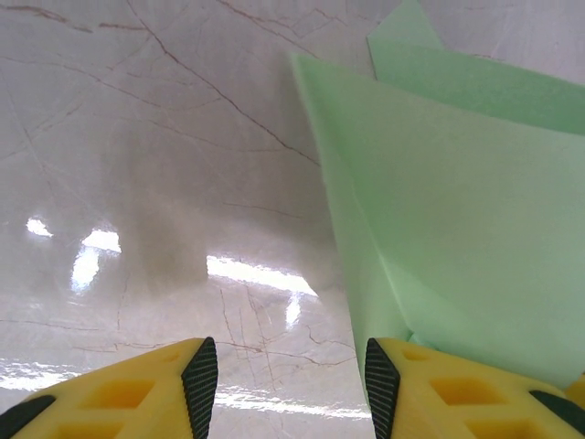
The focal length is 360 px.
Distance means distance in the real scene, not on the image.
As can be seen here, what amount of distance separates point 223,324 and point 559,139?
0.414ft

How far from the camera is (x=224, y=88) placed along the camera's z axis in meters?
0.09

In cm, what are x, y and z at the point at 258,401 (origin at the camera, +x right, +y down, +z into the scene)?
(-1.1, 6.9, 13.7)

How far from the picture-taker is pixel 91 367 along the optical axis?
0.372ft

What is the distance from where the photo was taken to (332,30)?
9.3 centimetres

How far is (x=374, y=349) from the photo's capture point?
0.280 feet

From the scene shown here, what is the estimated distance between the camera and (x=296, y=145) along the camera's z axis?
103mm

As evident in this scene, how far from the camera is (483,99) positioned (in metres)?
0.11

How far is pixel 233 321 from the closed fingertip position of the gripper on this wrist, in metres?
0.03

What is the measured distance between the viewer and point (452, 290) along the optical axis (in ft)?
0.44

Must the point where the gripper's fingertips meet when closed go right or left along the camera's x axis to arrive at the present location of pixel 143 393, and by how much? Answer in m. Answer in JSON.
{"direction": "left", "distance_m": 0.029}

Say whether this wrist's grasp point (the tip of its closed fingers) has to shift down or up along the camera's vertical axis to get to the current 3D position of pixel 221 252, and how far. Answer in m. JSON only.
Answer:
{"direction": "up", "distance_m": 0.025}

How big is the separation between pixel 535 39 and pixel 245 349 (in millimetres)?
136

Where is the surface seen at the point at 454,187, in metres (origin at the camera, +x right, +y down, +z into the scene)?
(0.054, -0.011, 0.115)

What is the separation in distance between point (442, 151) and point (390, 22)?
0.04 m

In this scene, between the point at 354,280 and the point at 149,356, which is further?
the point at 354,280

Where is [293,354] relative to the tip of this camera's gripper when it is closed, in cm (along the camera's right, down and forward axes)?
(0.2, 1.4, 3.9)

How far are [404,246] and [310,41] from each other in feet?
0.24

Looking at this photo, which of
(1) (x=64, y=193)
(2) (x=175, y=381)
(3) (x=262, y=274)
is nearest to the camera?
(2) (x=175, y=381)

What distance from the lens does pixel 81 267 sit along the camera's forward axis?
3.96 inches

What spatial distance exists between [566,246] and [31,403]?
17.1 cm

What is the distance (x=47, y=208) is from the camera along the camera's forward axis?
9.3cm

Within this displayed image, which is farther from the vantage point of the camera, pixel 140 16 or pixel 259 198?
pixel 259 198

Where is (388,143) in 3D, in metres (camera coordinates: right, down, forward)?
(0.030, -0.023, 0.106)

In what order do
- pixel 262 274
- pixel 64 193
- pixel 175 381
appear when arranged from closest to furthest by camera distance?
pixel 175 381 < pixel 64 193 < pixel 262 274

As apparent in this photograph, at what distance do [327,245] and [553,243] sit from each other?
9.0cm
